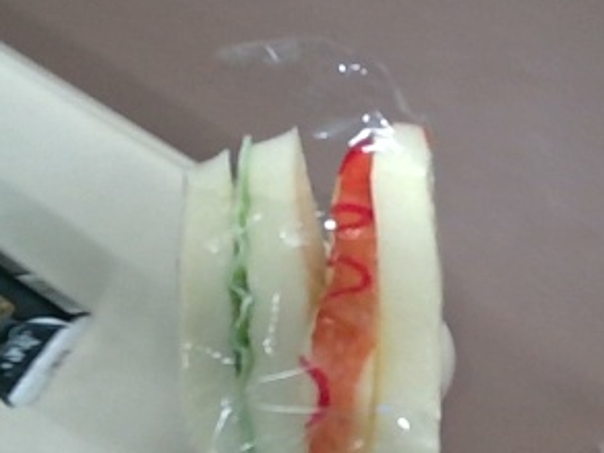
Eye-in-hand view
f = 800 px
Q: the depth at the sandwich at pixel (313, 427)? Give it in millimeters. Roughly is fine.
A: 135
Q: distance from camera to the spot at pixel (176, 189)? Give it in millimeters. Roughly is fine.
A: 404
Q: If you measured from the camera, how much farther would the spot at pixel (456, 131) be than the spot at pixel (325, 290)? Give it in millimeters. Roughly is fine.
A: 244
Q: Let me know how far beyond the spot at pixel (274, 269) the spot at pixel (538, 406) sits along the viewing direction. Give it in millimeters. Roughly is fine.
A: 239
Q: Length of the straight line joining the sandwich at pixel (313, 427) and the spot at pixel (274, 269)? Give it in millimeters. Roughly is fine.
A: 33
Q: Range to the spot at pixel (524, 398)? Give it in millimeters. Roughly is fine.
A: 395
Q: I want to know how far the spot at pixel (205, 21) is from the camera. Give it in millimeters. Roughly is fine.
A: 403
